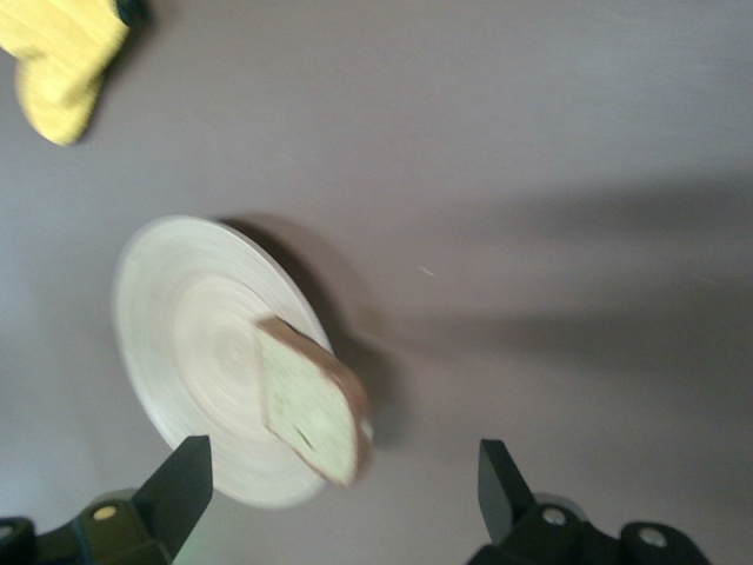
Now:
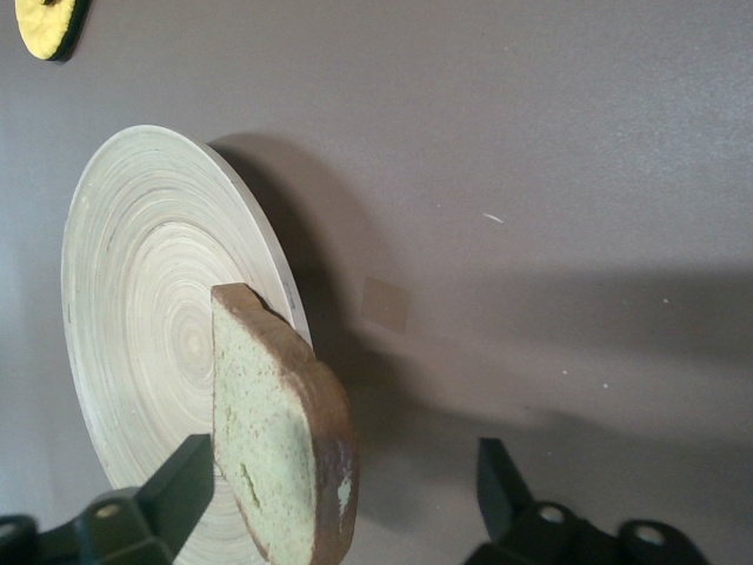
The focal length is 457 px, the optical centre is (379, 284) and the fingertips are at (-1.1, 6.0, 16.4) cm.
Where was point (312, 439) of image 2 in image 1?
[350, 409]
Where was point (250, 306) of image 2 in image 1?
[288, 334]
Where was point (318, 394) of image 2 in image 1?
[348, 384]
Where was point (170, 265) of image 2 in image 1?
[209, 304]
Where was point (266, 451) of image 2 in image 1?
[317, 418]
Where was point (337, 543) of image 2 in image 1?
[369, 460]
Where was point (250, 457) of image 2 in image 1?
[303, 423]
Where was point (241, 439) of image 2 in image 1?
[294, 414]
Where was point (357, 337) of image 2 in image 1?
[353, 341]
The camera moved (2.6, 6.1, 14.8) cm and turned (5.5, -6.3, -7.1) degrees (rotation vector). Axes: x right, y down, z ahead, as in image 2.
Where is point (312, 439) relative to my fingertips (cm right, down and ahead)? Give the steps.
Match in image 1: (350, 409)
Lens distortion: small
With the camera's turn undone = (350, 409) rotated by (-5.5, 6.3, 7.1) degrees = (382, 455)
Disparity in x = 382 - 312 = 70 px
Pixels from centre = 382 - 379 = 3 px
Depth = (focal length × move right - pixels from centre × move ahead) / disparity = (457 × 2.6 - 3 × 14.8) / 70 = (1188.2 - 44.4) / 70 = 1143.8 / 70 = 16.3 cm
Right of the camera = (x - centre x) × depth / focal length = (312 - 379) × 16.3 / 457 = -2.4 cm
Down from the camera = (y - centre y) × depth / focal length = (439 - 284) × 16.3 / 457 = 5.5 cm
Offset = (right, down, depth) - fingertips = (-2.4, 5.5, 16.3) - (-1.1, 6.0, 16.4) = (-1.3, -0.5, -0.1) cm
Between the fingers? yes
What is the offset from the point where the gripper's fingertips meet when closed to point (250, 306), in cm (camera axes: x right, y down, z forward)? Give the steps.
Match in image 1: (288, 334)
Lens distortion: small
With the camera's turn undone = (288, 334) rotated by (-5.5, 6.3, 7.1) degrees = (330, 369)
Disparity in x = 330 - 250 = 80 px
Pixels from centre = 330 - 379 = -49 px
Depth = (focal length × move right - pixels from centre × move ahead) / disparity = (457 × 2.6 - (-49) × 14.8) / 80 = (1188.2 - (-725.2)) / 80 = 1913.4 / 80 = 23.9 cm
Right of the camera = (x - centre x) × depth / focal length = (250 - 379) × 23.9 / 457 = -6.7 cm
Down from the camera = (y - centre y) × depth / focal length = (306 - 284) × 23.9 / 457 = 1.2 cm
Offset = (right, down, depth) - fingertips = (-6.7, 1.2, 23.9) - (-1.1, 6.0, 16.4) = (-5.6, -4.8, 7.5) cm
Between the fingers? no
